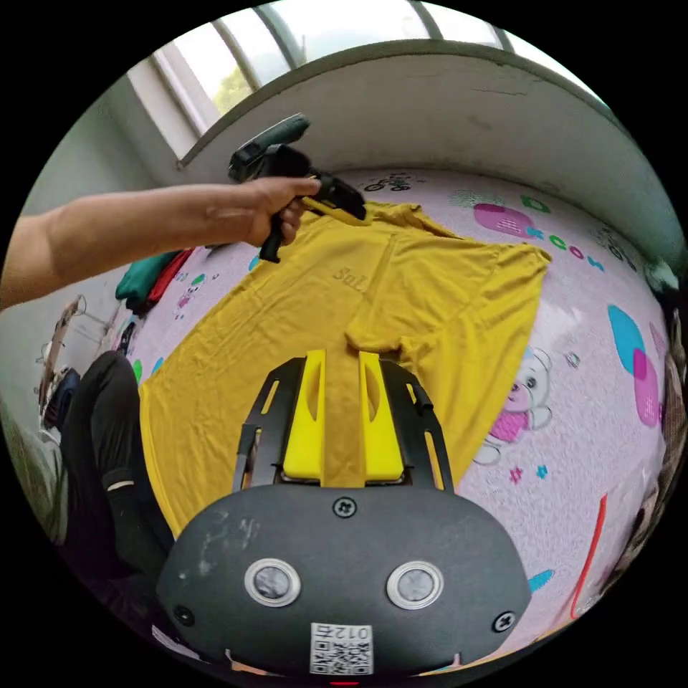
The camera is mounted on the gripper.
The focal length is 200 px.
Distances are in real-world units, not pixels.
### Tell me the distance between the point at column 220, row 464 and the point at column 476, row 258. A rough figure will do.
53 centimeters

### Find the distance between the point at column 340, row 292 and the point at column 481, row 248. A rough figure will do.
27 centimeters

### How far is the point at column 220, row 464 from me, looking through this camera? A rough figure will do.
25 centimeters

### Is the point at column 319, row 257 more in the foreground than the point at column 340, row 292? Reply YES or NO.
NO

